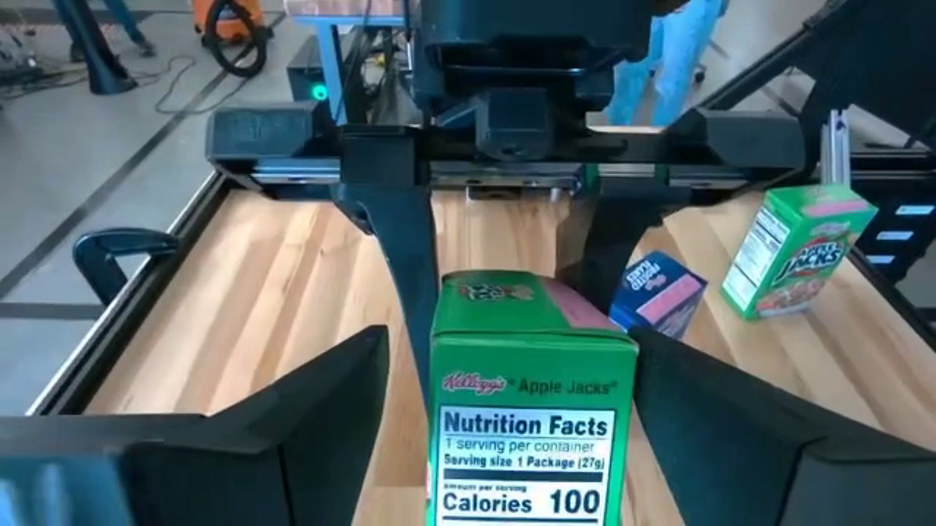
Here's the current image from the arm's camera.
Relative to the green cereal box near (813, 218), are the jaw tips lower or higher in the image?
lower
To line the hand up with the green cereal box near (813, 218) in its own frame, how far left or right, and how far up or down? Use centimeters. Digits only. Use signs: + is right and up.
(26.3, -3.5)
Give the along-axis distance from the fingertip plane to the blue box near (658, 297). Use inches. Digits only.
7.1
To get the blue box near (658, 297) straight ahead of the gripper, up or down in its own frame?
down
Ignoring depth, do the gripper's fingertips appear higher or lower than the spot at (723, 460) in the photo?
higher
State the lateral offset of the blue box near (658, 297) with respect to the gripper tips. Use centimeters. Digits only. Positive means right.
10.8
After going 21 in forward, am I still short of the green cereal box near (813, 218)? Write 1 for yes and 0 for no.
0
